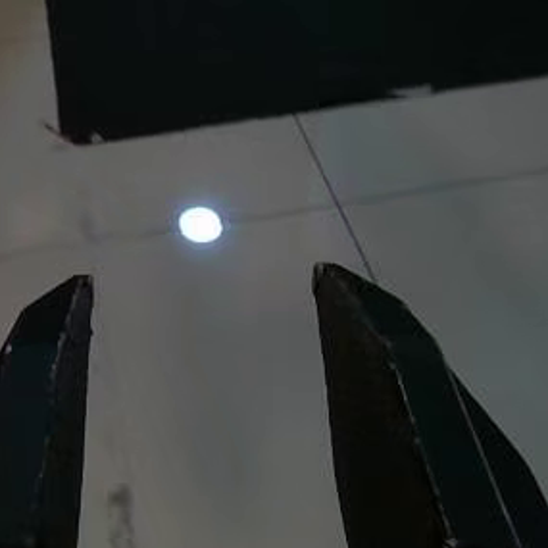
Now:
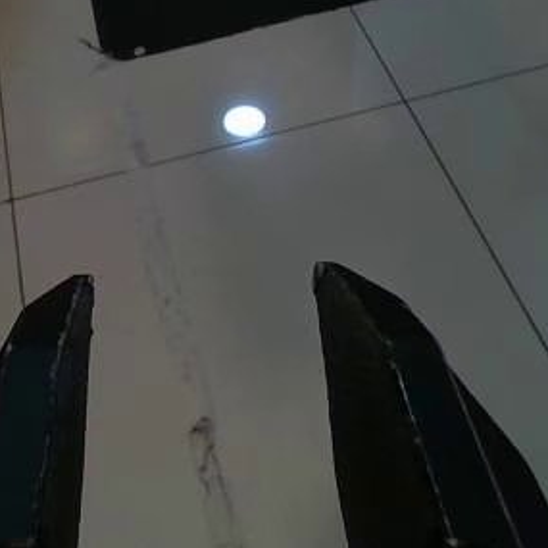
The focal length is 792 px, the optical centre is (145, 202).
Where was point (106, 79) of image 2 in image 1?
[62, 161]
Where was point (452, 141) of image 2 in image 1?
[378, 245]
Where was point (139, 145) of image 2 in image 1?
[87, 224]
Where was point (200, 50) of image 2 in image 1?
[153, 142]
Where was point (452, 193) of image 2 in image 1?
hidden
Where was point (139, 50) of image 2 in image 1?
[96, 137]
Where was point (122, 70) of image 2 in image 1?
[78, 153]
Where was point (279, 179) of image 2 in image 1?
[216, 267]
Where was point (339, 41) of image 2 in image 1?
[282, 145]
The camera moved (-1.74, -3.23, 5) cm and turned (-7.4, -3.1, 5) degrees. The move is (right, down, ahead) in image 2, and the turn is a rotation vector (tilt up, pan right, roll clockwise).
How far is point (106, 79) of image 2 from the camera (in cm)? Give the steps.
Same point in image 1: (62, 161)
Lens distortion: small
Corrected for the turn = (62, 161) rotated by (7.4, 3.1, -5) degrees = (96, 63)
Parallax in y = 63 - 79 = -16 px
Pixels from centre = 63 - 202 = -139 px
Depth = (focal length * move down - pixels from centre * move ahead) / parallax = (792 * (-3.23) - (-139) * 5) / (-16) = (-2558.16 - (-695)) / (-16) = -1863.16 / (-16) = 116.4 cm
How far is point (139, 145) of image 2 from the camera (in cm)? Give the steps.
Same point in image 1: (87, 224)
Lens distortion: small
Corrected for the turn = (87, 224) rotated by (7.4, 3.1, -5) degrees = (127, 125)
Parallax in y = 125 - 145 = -20 px
Pixels from centre = 125 - 202 = -77 px
Depth = (focal length * move down - pixels from centre * move ahead) / parallax = (792 * (-3.23) - (-77) * 5) / (-20) = (-2558.16 - (-385)) / (-20) = -2173.16 / (-20) = 108.7 cm
